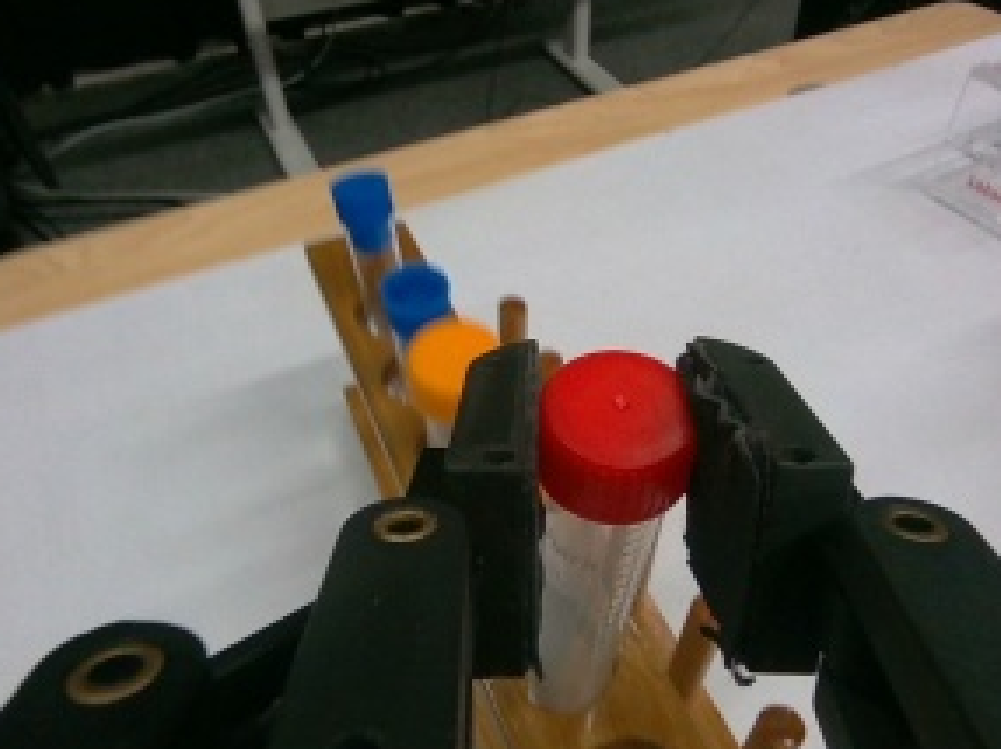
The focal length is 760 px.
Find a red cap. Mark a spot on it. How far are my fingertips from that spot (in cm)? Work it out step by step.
Where the fingertips would meet: pixel (607, 432), depth ≈ 11.4 cm
Red cap: pixel (617, 442), depth ≈ 8.7 cm
Ahead = object depth - fingertip depth = 8.7 - 11.4 = -2.7 cm
Right of the fingertips ≈ -0.1 cm
Down from the fingertips ≈ -0.1 cm
Straight-line distance = √(ahead² + right² + down²) = √((-2.7)² + (-0.1)² + (-0.1)²) = 2.7 cm
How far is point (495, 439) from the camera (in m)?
0.079
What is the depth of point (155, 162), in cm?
162.0
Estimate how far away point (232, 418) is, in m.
0.316
